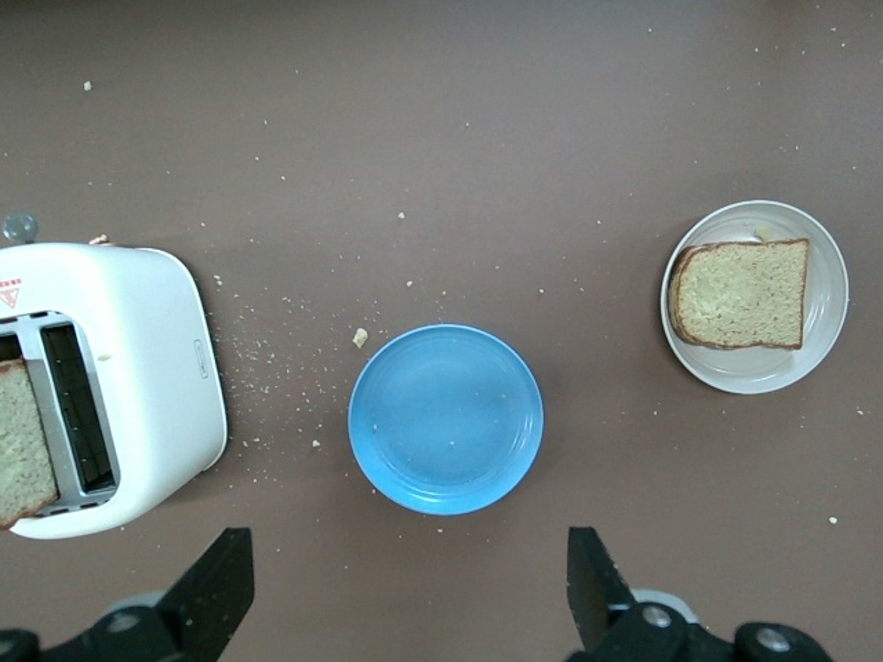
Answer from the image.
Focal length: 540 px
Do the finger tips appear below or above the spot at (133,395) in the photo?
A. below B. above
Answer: A
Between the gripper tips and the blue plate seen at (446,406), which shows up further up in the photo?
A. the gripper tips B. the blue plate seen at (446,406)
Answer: B
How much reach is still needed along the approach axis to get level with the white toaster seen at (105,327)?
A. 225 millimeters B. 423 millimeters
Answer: A
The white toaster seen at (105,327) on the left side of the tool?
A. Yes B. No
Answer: A
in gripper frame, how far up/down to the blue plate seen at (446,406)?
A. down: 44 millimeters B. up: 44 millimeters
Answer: A
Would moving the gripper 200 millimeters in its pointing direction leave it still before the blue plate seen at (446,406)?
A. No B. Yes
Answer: B
